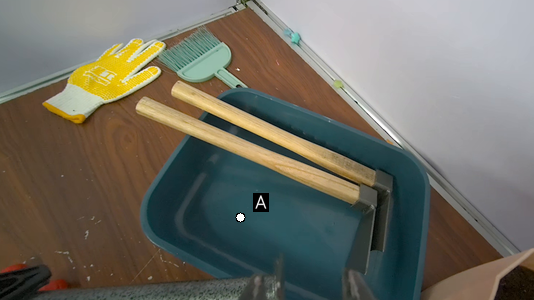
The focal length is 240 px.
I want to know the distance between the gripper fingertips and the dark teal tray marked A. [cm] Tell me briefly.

30.2cm from the fingertips.

